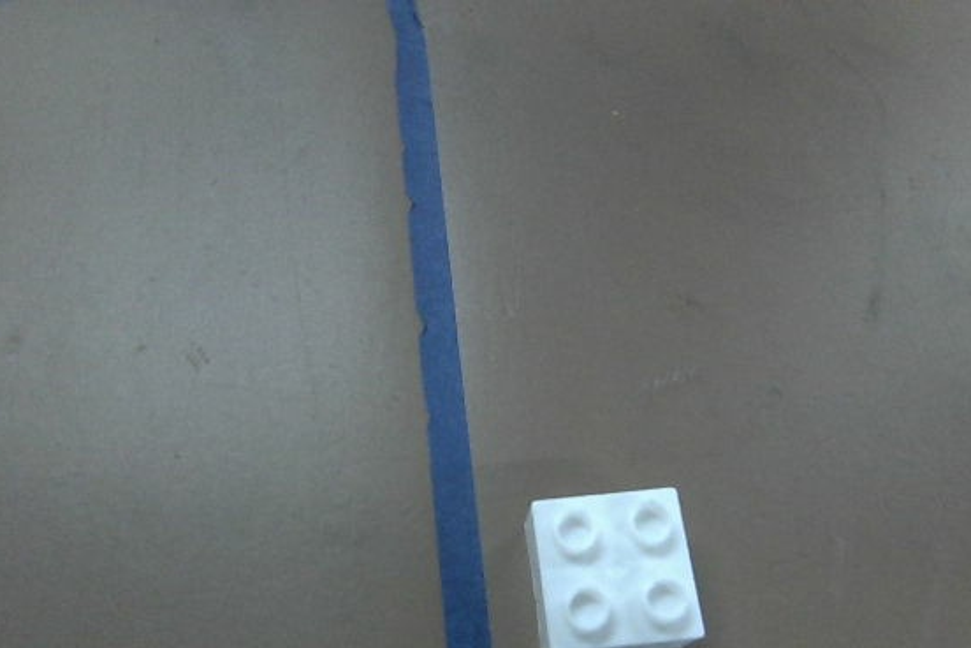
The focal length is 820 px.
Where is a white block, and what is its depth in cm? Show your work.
Position in the image: (609, 555)
Endpoints: (534, 584), (689, 563)
Apparent size = sqrt((689 - 534)^2 + (584 - 563)^2) = 156 px
True size ≈ 3.2 cm
Depth = focal length * true size / apparent size = 820 * 3.2 / 156 = 16.8 cm
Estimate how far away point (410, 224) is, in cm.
21.8
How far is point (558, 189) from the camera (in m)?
0.224
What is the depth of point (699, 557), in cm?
18.9
